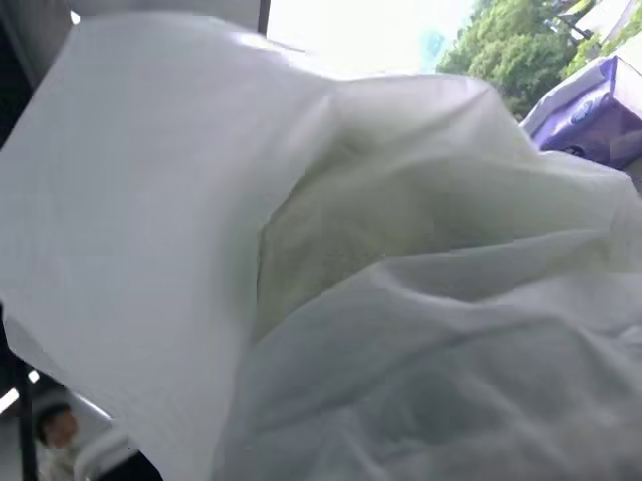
Estimate the distance between the camera and pixel (x=219, y=215).
(1) 23.6in
(2) 14.0in
(3) 4.9in
(4) 8.3in
-> (3)
i need the depth for pixel (x=291, y=464)
(1) 6.5in
(2) 22.6in
(3) 3.5in
(4) 12.1in
-> (3)
Depth estimate for pixel (x=208, y=174), please.
(1) 10.1in
(2) 20.2in
(3) 5.0in
(4) 2.5in
-> (3)
Please estimate how far pixel (x=175, y=231) lies from pixel (x=291, y=464).
(1) 2.9in
(2) 6.2in
(3) 1.4in
-> (1)
